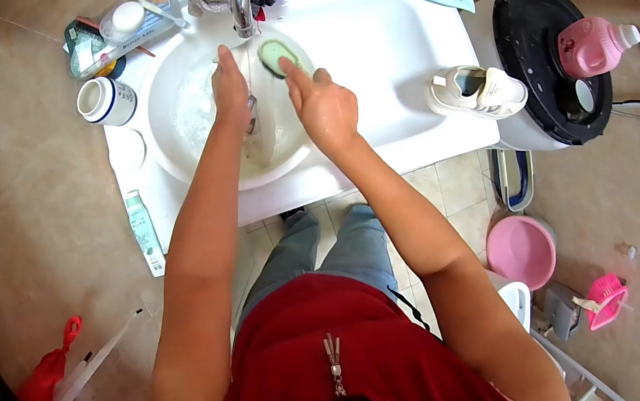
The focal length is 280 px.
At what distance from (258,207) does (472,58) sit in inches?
21.74

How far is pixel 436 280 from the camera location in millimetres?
332

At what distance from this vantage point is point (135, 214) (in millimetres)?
476

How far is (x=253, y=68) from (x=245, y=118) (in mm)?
83

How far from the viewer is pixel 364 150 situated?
364 mm

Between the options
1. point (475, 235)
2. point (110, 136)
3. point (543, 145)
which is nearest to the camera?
point (110, 136)

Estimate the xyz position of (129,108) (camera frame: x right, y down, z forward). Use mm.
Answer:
(-372, -182, 441)

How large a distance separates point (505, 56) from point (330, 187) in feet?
1.917

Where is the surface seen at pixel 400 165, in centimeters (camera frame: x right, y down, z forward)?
(17.4, -7.5, 59.3)

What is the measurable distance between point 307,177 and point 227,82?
0.773 ft

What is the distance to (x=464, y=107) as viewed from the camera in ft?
1.536

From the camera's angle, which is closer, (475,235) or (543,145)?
(543,145)

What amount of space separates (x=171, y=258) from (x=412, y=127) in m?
0.571

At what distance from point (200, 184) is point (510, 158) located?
153.2 cm

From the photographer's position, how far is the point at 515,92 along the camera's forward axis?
0.460 m

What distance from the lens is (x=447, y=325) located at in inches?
10.62

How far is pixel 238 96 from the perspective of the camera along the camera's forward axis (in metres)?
0.373

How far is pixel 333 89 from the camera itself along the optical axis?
35.0cm

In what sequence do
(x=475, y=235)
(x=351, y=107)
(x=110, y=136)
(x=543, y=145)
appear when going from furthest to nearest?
(x=475, y=235) > (x=543, y=145) > (x=110, y=136) > (x=351, y=107)

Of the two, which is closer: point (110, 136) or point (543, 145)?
point (110, 136)

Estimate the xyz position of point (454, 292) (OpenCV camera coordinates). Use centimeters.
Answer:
(15.1, 10.2, 28.1)

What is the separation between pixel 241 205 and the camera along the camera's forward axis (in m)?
0.530
